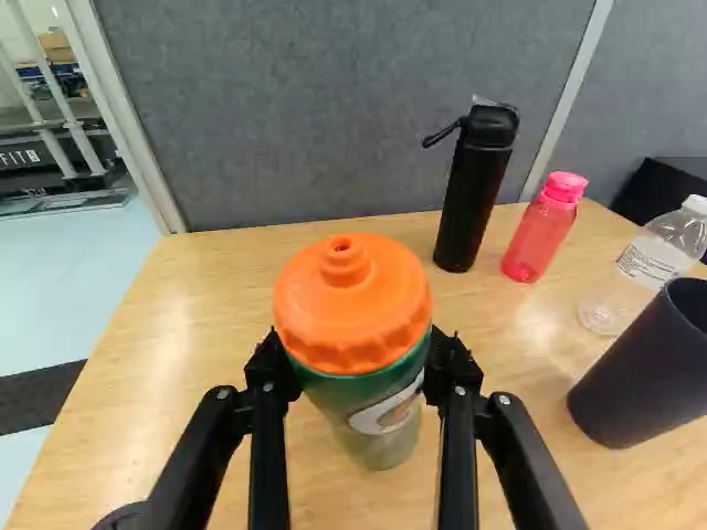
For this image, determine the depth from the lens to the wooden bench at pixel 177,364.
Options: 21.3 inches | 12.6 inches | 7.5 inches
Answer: 12.6 inches
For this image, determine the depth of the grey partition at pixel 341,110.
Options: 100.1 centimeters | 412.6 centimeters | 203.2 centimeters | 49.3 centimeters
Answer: 49.3 centimeters
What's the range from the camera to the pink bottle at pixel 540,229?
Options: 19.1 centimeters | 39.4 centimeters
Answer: 39.4 centimeters
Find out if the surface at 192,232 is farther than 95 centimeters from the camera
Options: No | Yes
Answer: No
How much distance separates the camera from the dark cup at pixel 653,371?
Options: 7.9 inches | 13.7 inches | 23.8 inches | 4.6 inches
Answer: 7.9 inches
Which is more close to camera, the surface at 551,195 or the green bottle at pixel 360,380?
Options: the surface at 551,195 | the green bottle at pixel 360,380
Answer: the green bottle at pixel 360,380
